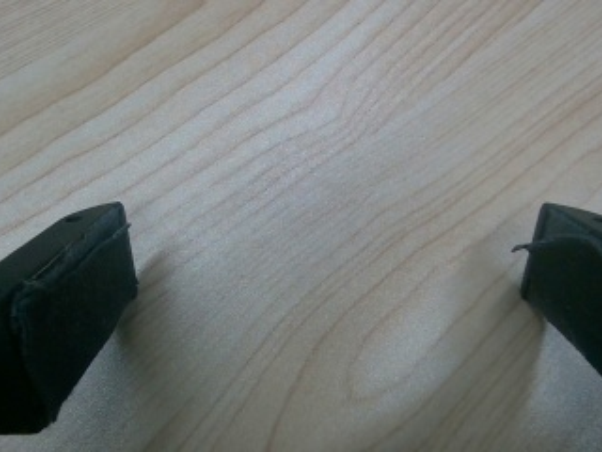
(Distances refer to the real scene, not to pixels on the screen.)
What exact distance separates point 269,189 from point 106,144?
0.154 ft

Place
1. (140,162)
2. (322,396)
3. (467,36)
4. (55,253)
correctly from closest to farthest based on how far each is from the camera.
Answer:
(55,253), (322,396), (140,162), (467,36)

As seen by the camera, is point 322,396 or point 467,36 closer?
point 322,396

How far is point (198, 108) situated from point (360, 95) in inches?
1.83

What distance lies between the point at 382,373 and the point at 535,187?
64mm

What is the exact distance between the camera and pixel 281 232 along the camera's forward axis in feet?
0.330

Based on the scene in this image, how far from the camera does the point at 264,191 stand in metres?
0.105

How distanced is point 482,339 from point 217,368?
59 millimetres

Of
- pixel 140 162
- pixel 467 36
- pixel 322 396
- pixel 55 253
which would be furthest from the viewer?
pixel 467 36

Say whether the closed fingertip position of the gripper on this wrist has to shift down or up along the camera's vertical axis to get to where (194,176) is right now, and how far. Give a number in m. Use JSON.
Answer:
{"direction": "up", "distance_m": 0.020}

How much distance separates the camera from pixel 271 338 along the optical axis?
90mm

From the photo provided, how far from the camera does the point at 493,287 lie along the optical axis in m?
0.096

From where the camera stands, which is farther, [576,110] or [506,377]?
[576,110]

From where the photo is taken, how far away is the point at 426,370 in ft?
0.290

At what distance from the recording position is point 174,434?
0.082 metres

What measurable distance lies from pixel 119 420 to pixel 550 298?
9.0cm

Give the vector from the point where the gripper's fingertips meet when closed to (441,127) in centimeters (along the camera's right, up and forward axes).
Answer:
(3.0, 3.4, 0.2)

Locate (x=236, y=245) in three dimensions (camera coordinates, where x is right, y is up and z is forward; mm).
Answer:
(-16, -5, 99)

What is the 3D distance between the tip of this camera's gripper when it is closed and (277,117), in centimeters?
4.0

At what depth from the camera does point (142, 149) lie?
0.109 m

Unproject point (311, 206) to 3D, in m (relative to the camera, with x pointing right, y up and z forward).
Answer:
(0.003, 0.005, 0.104)

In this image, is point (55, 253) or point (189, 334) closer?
point (55, 253)

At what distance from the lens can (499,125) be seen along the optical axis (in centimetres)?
11.5

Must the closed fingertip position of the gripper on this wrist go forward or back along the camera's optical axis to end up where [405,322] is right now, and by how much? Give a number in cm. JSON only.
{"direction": "back", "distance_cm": 2.0}

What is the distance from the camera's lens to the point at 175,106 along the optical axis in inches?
4.53

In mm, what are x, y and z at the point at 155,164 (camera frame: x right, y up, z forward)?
(-39, 16, 107)

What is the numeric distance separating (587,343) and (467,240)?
35 millimetres
